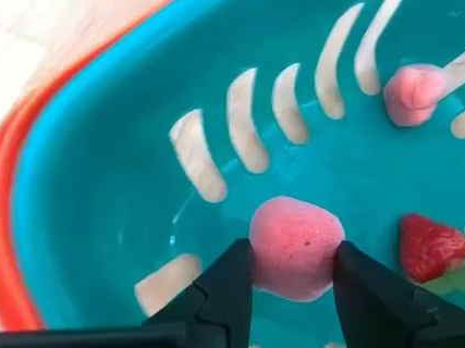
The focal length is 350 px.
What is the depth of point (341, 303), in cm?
9.6
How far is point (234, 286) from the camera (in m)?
0.07
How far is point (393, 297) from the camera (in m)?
0.07
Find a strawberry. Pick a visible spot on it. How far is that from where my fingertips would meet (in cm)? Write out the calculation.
Where the fingertips would meet: pixel (299, 260), depth ≈ 11.0 cm
Strawberry: pixel (433, 246), depth ≈ 16.4 cm
Forward = object depth − fingertip depth = 16.4 − 11.0 = 5.4 cm
Right of the fingertips ≈ 6.8 cm
Down from the fingertips ≈ 0.3 cm
Distance = √(forward² + right² + down²) = √(5.4² + 6.8² + 0.3²) = 8.7 cm
